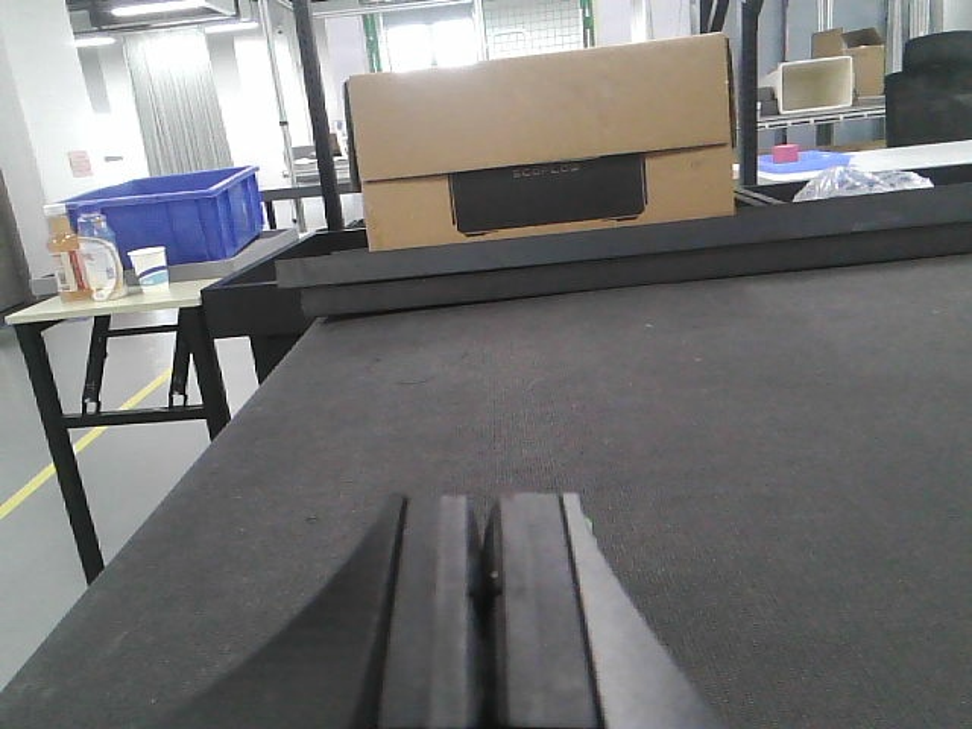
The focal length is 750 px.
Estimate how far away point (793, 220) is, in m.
0.908
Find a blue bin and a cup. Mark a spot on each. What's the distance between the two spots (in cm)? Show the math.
Blue bin: pixel (204, 216), depth ≈ 142.5 cm
Cup: pixel (146, 258), depth ≈ 136.7 cm
Offset in the image plane ≈ 12.0 cm
Depth offset = 142.5 - 136.7 = 5.8 cm
Total distance = √(offset in the image plane² + depth offset²) = √(12.0² + 5.8²) = 13.3 cm
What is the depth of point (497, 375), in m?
0.689
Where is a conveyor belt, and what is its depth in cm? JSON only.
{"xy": [757, 436], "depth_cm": 51.2}
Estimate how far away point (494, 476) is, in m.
0.506
